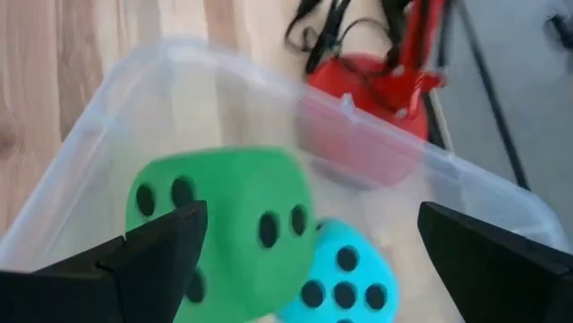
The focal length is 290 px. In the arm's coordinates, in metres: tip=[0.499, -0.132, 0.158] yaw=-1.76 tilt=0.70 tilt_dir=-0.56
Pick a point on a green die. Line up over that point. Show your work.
Green die: at (219, 228)
Spot straight below the gripper: (286, 221)
Gap right in the image ~ -0.033 m
Gap up in the image ~ -0.004 m
Image right, in the arm's axes = (cos(yaw), sin(yaw)) = (cos(-1.76), sin(-1.76)) = (-0.188, -0.982)
Image up, in the arm's axes = (-sin(yaw), cos(yaw)) = (0.982, -0.188)
Move = gap right * image right + gap up * image up = -0.033 * (-0.188, -0.982) + (-0.004) * (0.982, -0.188) = (0.002, 0.033) m
Goal = tip + move = (0.499, -0.132) + (0.002, 0.033) = (0.501, -0.099) m
Distance to move = sqrt(0.002**2 + 0.033**2) = 0.033 m
Already lined up (within 0.02 m)? 0.033 >= 0.02, so no
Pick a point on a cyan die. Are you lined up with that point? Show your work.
Cyan die: at (336, 273)
Spot straight below the gripper: (286, 221)
Gap right in the image ~ 0.049 m
Gap up in the image ~ -0.028 m
Image right, in the arm's axes = (cos(yaw), sin(yaw)) = (cos(-1.76), sin(-1.76)) = (-0.188, -0.982)
Image up, in the arm's axes = (-sin(yaw), cos(yaw)) = (0.982, -0.188)
Move = gap right * image right + gap up * image up = 0.049 * (-0.188, -0.982) + (-0.028) * (0.982, -0.188) = (-0.037, -0.043) m
Goal = tip + move = (0.499, -0.132) + (-0.037, -0.043) = (0.462, -0.175) m
Distance to move = sqrt((-0.037)**2 + (-0.043)**2) = 0.057 m
Lined up (within 0.02 m)? 0.057 >= 0.02, so no
